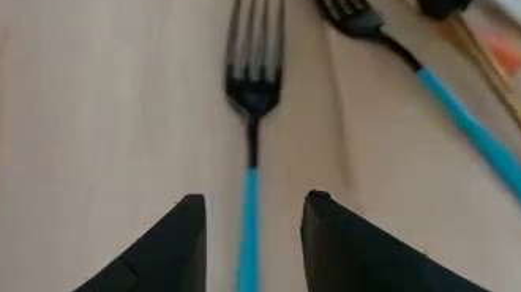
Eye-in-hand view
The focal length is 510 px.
| jaw tip to the teal-handled fork located at (254,49) distance | 10.6 cm |
